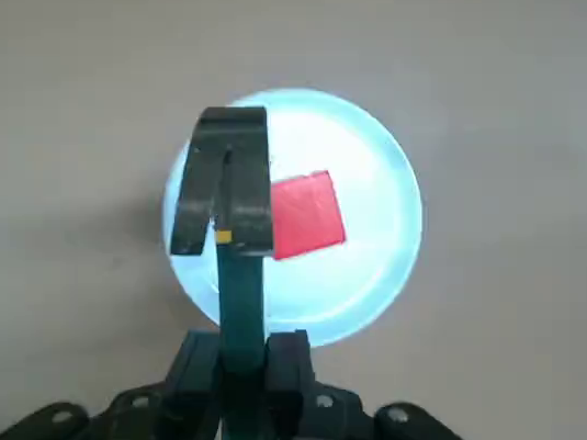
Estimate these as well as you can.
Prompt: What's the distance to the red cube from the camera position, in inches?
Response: 10.6

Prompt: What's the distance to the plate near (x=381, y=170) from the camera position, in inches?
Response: 12.6

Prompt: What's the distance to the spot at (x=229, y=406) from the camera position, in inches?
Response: 4.8

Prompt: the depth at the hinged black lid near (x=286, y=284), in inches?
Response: not visible

